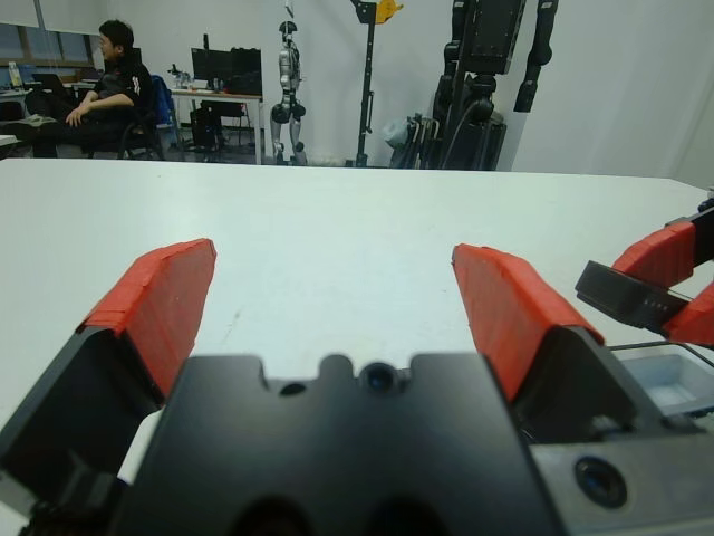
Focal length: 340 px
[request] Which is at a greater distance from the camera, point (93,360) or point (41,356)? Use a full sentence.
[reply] Between point (41,356) and point (93,360), the one that lies farther from the camera is point (41,356).
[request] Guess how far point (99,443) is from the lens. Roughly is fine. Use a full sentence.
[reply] Point (99,443) has a depth from the camera of 7 cm.
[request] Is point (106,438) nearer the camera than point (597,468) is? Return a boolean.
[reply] False
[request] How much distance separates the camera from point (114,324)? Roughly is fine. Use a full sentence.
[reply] Relative to the camera, point (114,324) sits at a depth of 7 cm.
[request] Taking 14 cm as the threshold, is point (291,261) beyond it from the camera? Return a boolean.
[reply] True
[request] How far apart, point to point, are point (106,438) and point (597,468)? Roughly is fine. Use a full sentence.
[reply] Point (106,438) and point (597,468) sit about 9 cm from each other.
